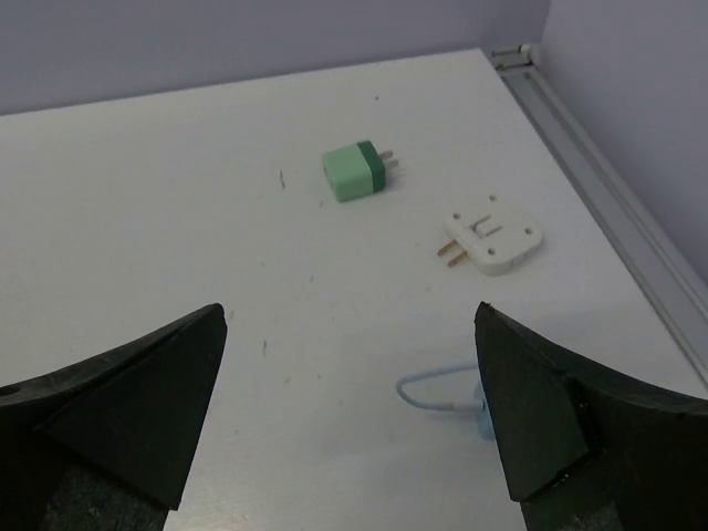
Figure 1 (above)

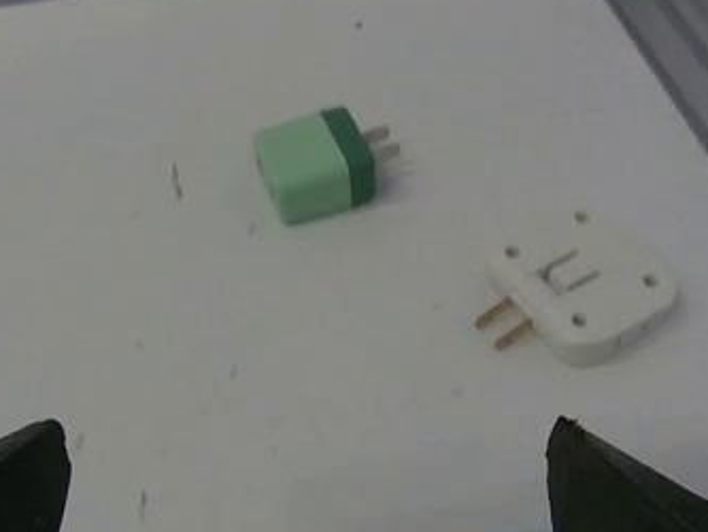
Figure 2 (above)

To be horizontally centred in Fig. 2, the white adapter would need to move left.
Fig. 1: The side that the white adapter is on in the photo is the right.
